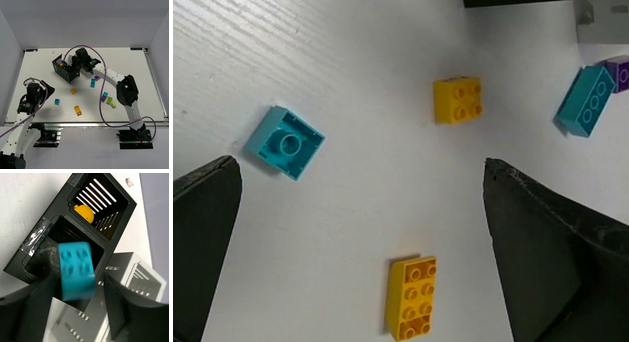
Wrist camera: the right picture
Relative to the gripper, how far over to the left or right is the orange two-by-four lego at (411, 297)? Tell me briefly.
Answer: It comes to 3.2 cm right.
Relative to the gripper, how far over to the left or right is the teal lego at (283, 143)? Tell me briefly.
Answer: It comes to 5.0 cm left.
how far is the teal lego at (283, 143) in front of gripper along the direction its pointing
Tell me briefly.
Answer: Roughly 7.3 cm ahead of the tips.
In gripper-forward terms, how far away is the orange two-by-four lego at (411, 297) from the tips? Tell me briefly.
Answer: Still 2.3 cm.
